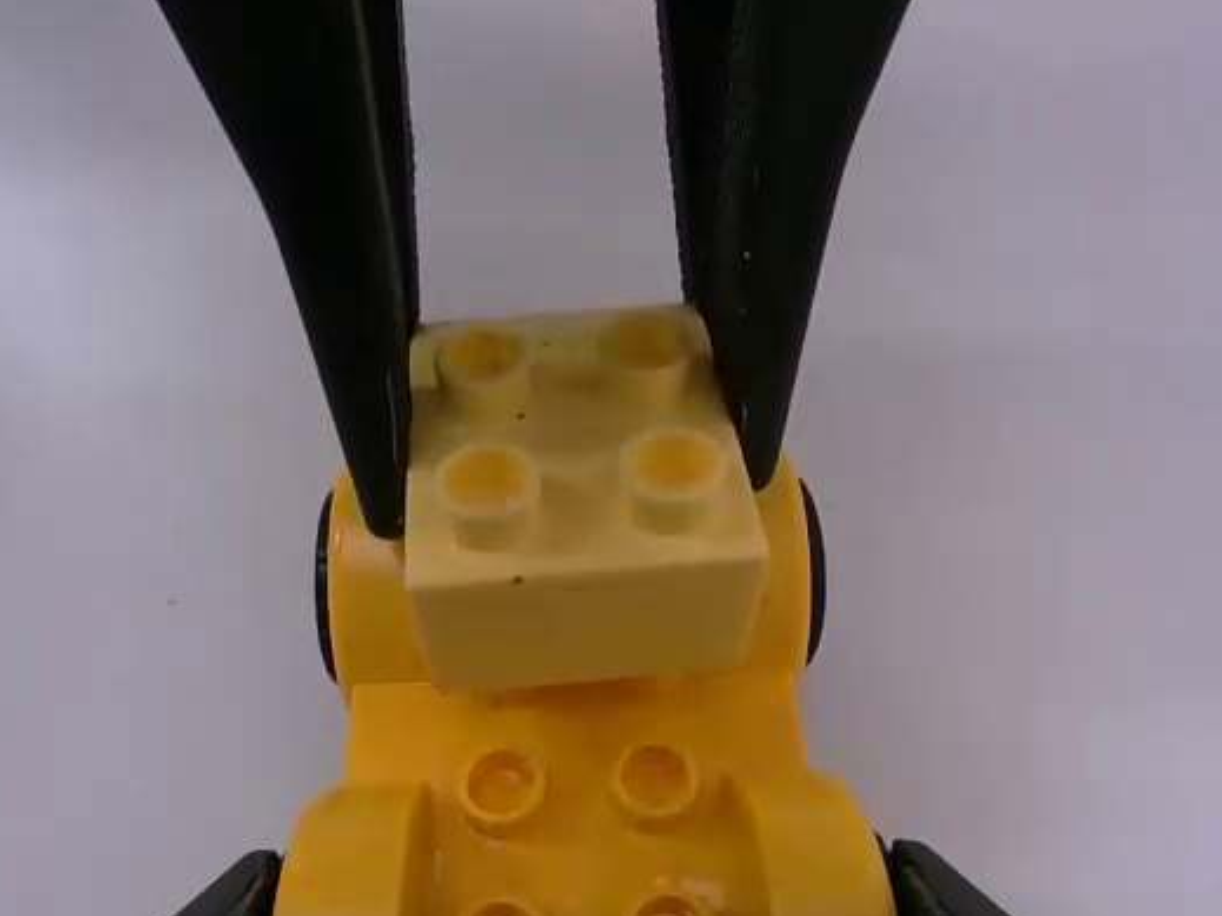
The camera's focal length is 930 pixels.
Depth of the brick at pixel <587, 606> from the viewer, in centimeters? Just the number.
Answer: 8.4
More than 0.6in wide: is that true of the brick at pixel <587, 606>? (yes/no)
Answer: Yes.
